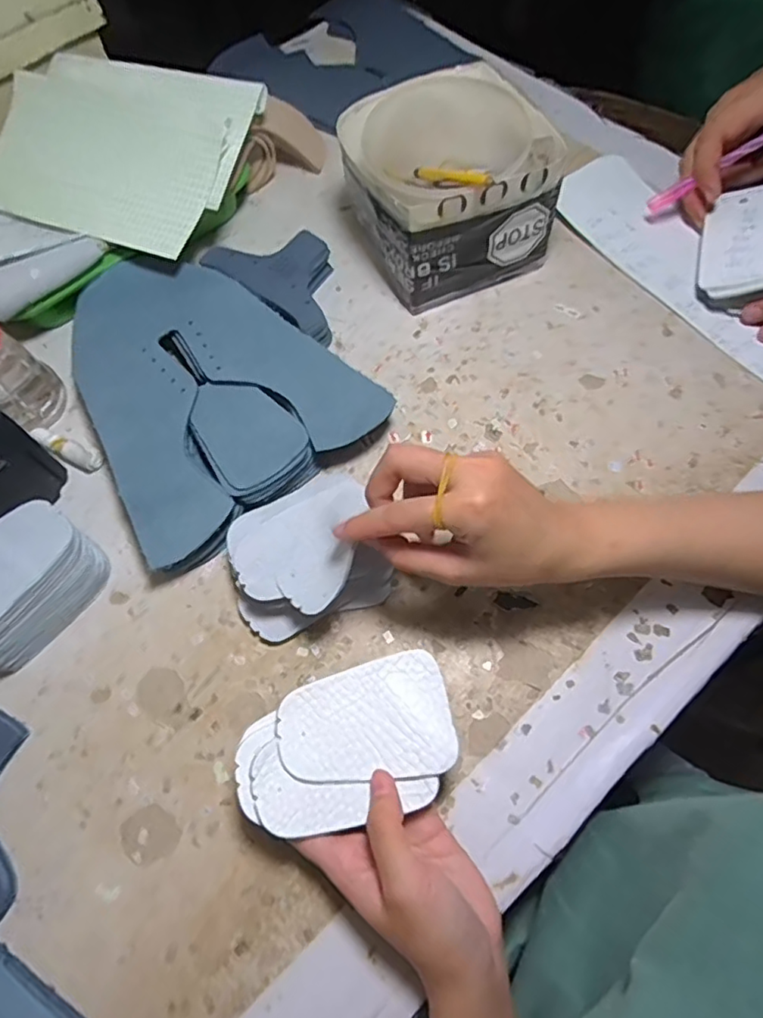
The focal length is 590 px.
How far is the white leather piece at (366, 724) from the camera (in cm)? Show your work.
Opposite edges: (275, 714), (451, 714)
Real size ≈ 9.5 cm
Size in the image = 451 - 275 = 176 px
Distance from the camera = focal length × real size / size in the image = 590 × 9.5 / 176 = 31.8 cm
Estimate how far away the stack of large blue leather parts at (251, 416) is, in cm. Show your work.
Opposite edges: (146, 567), (385, 389)
Real size ≈ 22.6 cm
Size in the image = √((385 - 146)² + (567 - 389)²) = 298 px
Distance from the camera = focal length × real size / size in the image = 590 × 22.6 / 298 = 44.7 cm
